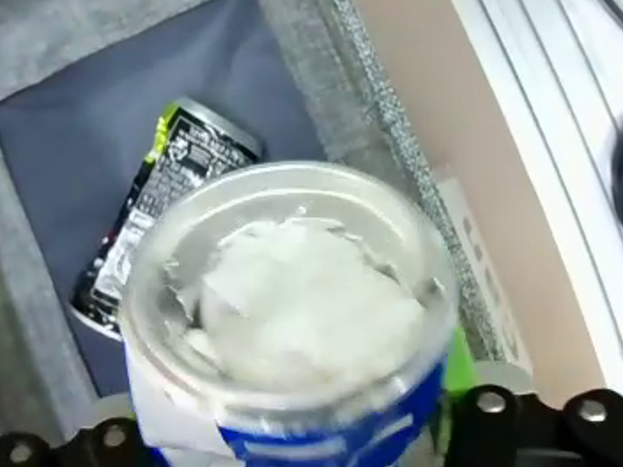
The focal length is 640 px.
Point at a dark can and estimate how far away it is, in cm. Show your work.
Pixel: (200, 147)
Edge pixels: (74, 311), (224, 118)
Size in pixels = √((224 − 74)² + (311 − 118)²) = 244 px
Real size ≈ 11.1 cm
Distance from the camera = focal length × real size ÷ size in pixels = 640 × 11.1 ÷ 244 = 29.1 cm
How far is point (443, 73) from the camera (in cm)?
32.0
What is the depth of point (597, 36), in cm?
44.4
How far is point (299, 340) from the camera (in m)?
0.089
